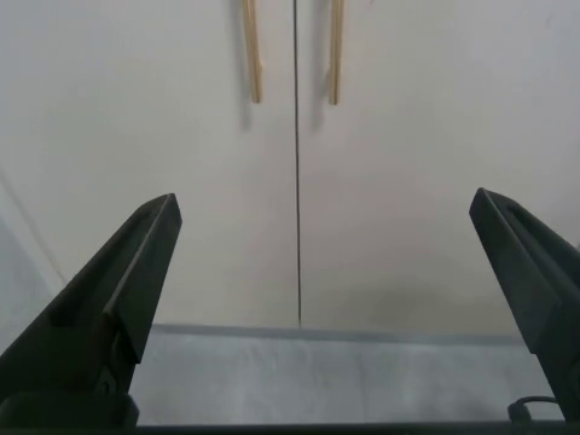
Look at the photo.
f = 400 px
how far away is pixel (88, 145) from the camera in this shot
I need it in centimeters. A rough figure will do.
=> Roughly 47 centimeters.
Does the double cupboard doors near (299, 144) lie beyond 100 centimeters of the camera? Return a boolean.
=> false
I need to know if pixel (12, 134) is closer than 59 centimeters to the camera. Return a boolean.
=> true
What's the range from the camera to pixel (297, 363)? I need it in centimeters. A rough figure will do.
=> I'd say 78 centimeters.
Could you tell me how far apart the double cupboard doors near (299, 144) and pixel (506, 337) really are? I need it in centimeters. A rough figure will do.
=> Around 63 centimeters, point to point.
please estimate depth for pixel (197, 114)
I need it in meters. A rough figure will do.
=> Its depth is about 0.43 meters.
